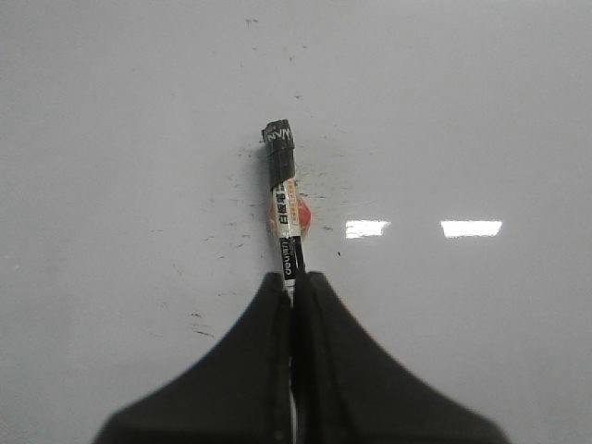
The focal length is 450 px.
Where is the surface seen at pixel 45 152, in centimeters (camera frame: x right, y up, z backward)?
(-18.6, 3.7, -34.0)

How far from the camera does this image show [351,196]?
0.33 m

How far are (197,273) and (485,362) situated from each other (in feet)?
0.69

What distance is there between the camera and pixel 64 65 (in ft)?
1.14

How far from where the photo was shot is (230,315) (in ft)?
1.06

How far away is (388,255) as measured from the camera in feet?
1.06

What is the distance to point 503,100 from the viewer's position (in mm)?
331

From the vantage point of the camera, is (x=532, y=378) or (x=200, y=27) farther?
(x=200, y=27)

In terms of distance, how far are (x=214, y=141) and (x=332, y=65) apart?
10.5cm

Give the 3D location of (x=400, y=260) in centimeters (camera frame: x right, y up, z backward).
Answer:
(7.4, -4.2, -32.2)

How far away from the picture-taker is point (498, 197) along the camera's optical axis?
1.063 feet

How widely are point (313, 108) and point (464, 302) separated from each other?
0.574ft

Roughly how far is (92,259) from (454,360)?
0.27 meters

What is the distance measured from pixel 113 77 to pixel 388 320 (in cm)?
27.1

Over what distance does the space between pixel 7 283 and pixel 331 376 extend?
13.44 inches

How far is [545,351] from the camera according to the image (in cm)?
31.2

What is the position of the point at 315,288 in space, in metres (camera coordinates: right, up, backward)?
(0.004, -0.020, -0.105)

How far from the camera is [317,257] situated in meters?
0.32

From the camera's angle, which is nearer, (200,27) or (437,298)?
(437,298)

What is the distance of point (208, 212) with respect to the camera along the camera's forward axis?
33.0 centimetres

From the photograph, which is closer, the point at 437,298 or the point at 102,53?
the point at 437,298
